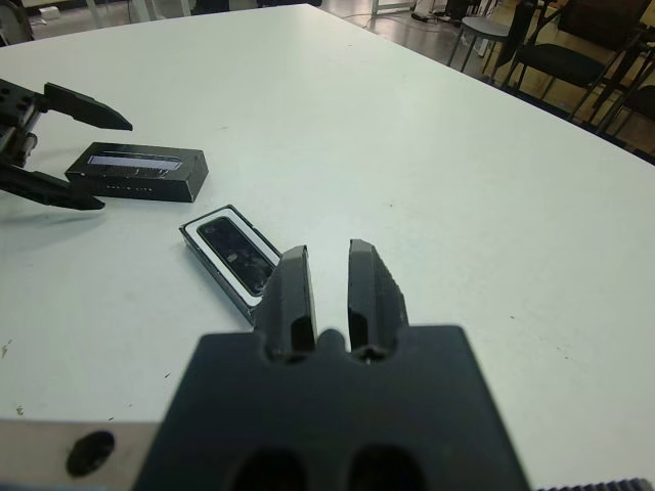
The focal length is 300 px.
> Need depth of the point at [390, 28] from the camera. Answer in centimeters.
Looks like 310.5 cm.
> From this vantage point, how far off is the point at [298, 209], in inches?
About 12.4 in.
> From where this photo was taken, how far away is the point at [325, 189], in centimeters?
The camera is 33.7 cm from the point at [325, 189].
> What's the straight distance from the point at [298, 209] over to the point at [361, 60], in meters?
Estimated: 0.438 m.
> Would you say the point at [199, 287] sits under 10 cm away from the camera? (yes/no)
No.
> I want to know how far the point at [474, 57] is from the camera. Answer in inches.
104.7 in, roughly.
